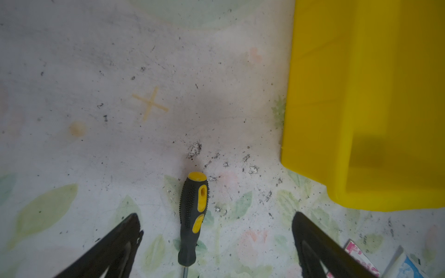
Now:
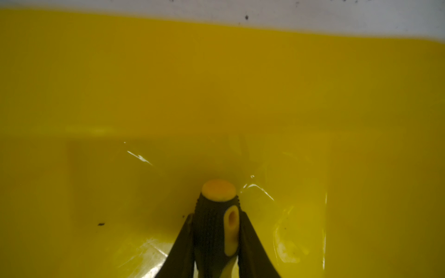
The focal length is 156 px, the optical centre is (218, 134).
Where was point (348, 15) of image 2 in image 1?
out of view
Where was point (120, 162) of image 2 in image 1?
out of view
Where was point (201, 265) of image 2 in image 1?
moved
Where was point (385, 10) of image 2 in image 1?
out of view
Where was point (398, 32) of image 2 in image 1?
out of view
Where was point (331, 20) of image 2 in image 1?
out of view
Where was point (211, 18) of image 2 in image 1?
out of view
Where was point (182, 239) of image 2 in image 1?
on the gripper
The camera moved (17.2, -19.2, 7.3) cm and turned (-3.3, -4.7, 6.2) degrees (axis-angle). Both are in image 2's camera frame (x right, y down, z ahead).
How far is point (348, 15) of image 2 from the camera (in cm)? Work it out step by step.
In image 1: out of view, so can't triangulate
Depth ≈ 11.0 cm
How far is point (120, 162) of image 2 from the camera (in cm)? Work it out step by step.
In image 1: out of view, so can't triangulate
Depth ≈ 8.7 cm
